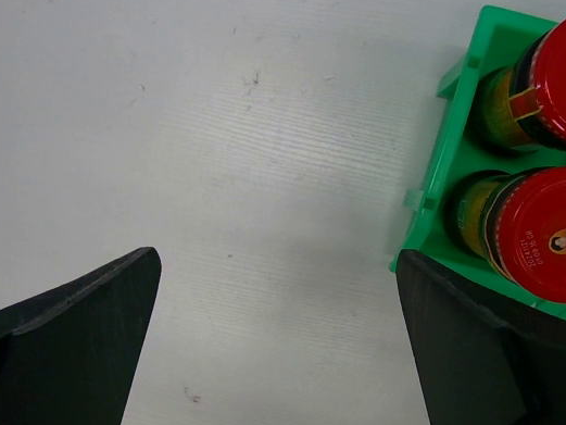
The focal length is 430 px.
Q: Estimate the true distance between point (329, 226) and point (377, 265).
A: Roughly 2.0 inches.
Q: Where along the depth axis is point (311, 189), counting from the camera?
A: Roughly 13.6 inches.
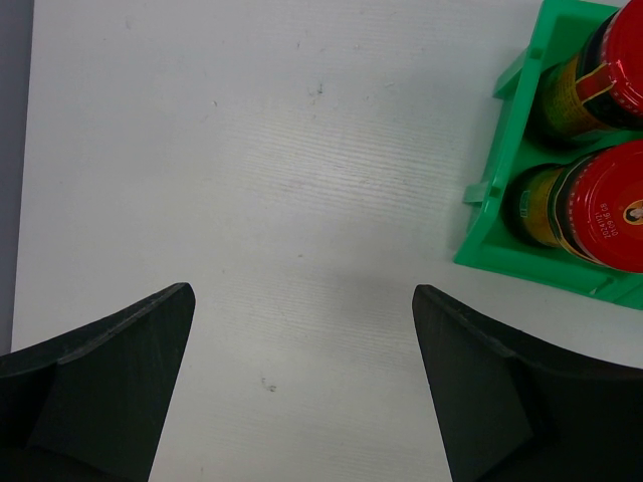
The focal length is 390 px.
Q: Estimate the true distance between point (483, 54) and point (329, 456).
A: Roughly 15.0 inches.
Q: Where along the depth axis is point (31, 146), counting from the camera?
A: Roughly 15.4 inches.
